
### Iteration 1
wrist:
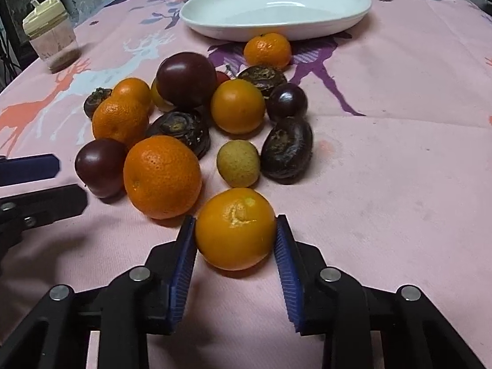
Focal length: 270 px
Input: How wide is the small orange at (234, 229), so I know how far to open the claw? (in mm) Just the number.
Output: 33
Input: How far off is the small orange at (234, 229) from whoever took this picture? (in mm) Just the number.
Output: 103

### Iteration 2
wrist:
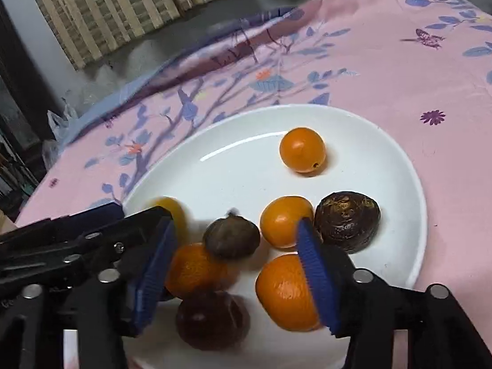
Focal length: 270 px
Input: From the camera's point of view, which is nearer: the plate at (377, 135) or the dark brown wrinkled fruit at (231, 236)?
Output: dark brown wrinkled fruit
